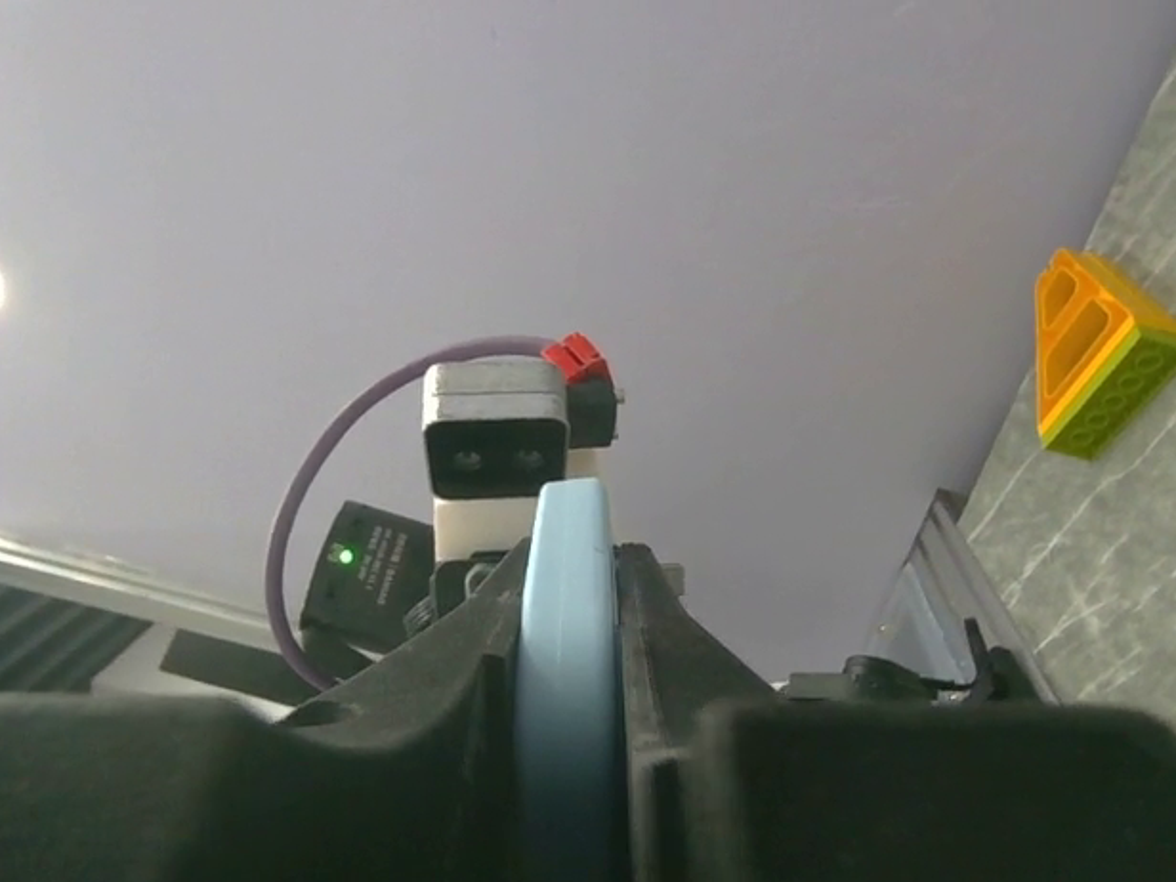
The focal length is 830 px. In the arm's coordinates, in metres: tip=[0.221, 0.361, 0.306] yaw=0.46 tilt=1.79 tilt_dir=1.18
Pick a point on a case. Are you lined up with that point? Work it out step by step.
Case: pixel (567, 629)
Going straight down, the gripper lands: right of the image
Offset right in the image: about -0.004 m
Offset up in the image: about -0.043 m
Image right, in the arm's axes = (cos(yaw), sin(yaw)) = (cos(0.46), sin(0.46)) = (0.896, 0.444)
Image up, in the arm's axes = (-sin(yaw), cos(yaw)) = (-0.444, 0.896)
Move = offset right * image right + offset up * image up = -0.004 * (0.896, 0.444) + (-0.043) * (-0.444, 0.896) = (0.016, -0.040) m
Goal = tip + move = (0.221, 0.361) + (0.016, -0.040) = (0.237, 0.321) m
Length of the move = sqrt(0.016^2 + (-0.040)^2) = 0.043 m
Lined up (within 0.02 m)? 0.043 >= 0.02, so no
